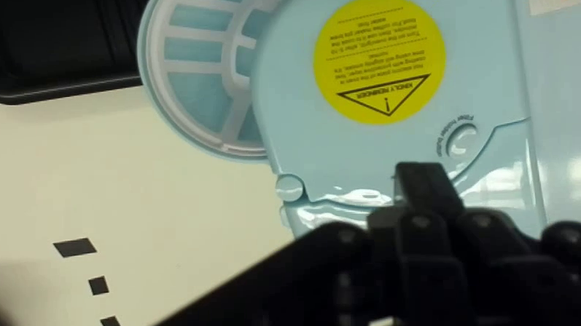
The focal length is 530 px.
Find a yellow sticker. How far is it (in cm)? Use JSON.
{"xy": [380, 57], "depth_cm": 26.4}
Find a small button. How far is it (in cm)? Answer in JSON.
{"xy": [463, 142], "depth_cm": 27.6}
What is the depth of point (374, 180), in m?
0.285
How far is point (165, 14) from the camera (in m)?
0.282
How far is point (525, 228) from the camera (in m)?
0.296
